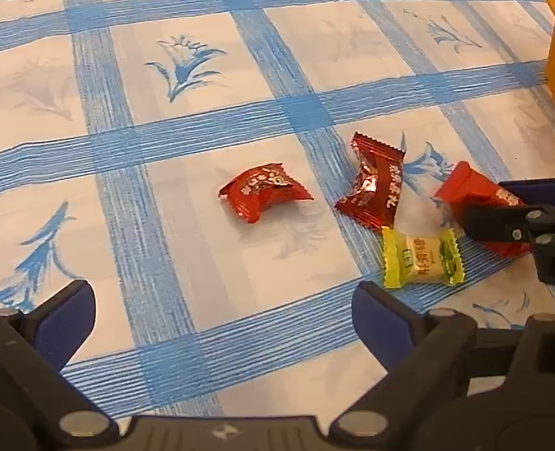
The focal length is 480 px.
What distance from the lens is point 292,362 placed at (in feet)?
0.687

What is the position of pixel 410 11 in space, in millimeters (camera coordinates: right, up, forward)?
(118, 179, 367)

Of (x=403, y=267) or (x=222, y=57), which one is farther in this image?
(x=222, y=57)

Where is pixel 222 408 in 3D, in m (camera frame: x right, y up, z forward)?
(-0.022, -0.079, 0.194)

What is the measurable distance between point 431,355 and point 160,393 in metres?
0.141

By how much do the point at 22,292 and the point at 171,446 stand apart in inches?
6.78

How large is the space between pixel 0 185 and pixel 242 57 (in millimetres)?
171

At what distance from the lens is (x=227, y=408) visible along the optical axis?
194 mm

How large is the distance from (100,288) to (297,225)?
10.2 cm

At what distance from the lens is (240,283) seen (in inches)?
8.76

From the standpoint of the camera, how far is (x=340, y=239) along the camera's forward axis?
0.805 feet

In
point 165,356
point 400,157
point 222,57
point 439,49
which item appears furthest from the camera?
point 439,49

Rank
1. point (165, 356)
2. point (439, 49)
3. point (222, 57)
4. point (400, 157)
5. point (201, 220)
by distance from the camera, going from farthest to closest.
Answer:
point (439, 49)
point (222, 57)
point (400, 157)
point (201, 220)
point (165, 356)

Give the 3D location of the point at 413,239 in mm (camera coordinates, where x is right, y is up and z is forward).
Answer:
(71, -8, 241)

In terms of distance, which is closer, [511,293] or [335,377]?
[335,377]

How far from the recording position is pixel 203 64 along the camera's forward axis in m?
0.286

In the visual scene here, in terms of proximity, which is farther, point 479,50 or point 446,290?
point 479,50

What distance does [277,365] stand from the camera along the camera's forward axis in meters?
0.207

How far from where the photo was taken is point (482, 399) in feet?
0.218

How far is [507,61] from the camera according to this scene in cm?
36.5

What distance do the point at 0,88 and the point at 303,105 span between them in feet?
0.620

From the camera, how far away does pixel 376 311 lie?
0.125m

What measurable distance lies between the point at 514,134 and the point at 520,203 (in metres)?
0.106
